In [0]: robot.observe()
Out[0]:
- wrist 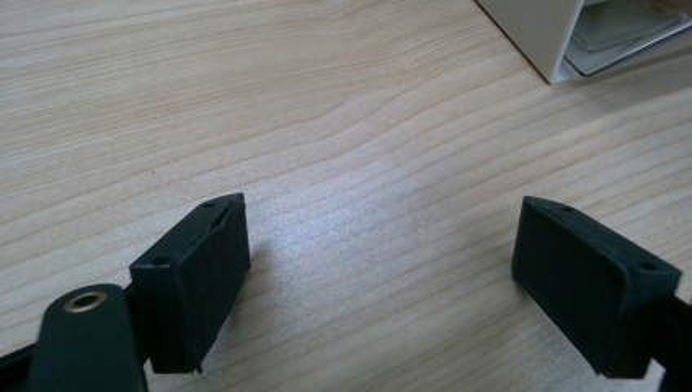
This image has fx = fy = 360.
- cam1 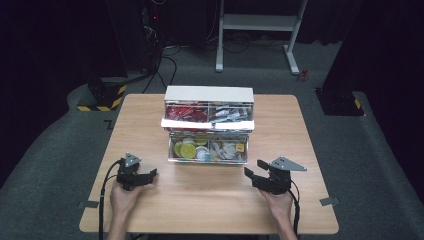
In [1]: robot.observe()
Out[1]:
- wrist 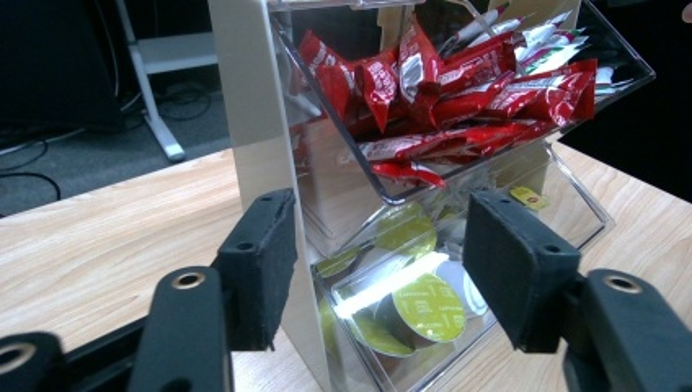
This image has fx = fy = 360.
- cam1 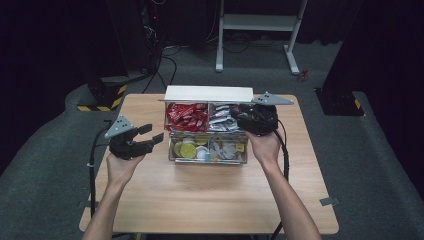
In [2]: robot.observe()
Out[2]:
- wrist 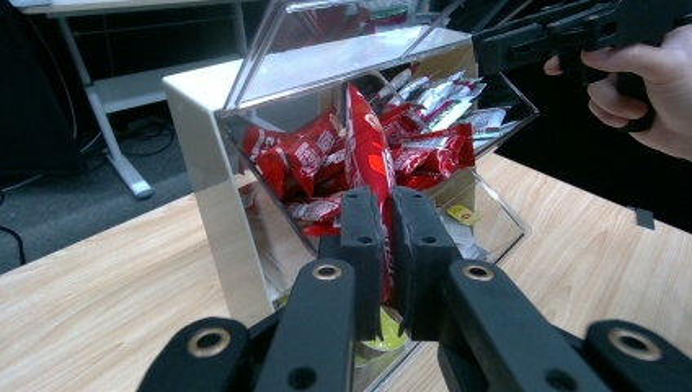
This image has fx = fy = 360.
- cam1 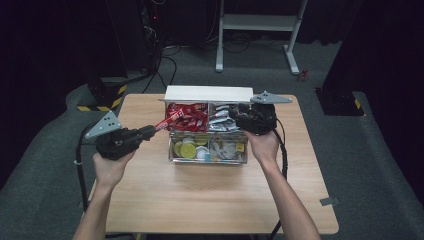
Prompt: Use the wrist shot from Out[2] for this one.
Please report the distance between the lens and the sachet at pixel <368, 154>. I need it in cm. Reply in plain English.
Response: 12.8 cm.

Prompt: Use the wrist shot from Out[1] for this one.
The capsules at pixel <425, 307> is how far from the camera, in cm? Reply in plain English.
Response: Its depth is about 22.4 cm.

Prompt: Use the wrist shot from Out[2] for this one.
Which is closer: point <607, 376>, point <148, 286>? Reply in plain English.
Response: It's point <607, 376>.

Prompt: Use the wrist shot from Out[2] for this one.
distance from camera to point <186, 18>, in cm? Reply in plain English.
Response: The camera is 178.5 cm from point <186, 18>.

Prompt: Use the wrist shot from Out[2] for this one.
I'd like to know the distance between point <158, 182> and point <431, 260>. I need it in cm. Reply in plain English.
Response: Straight line: 177.0 cm.

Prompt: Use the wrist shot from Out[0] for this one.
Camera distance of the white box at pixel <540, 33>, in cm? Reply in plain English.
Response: It's roughly 13.3 cm from the lens.

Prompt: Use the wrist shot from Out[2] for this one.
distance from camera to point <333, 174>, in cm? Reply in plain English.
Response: Its depth is about 21.6 cm.

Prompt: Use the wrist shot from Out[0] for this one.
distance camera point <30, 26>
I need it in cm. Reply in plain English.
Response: Depth: 15.3 cm.

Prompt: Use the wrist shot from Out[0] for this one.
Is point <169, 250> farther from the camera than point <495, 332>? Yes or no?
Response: no

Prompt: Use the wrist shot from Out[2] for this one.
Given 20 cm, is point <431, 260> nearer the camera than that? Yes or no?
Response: yes

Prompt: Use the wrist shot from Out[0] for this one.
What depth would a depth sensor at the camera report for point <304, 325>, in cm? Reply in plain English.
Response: Looks like 9.7 cm.

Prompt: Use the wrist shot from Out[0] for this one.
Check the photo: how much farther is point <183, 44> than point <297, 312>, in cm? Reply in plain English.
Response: The gap is 5.0 cm.

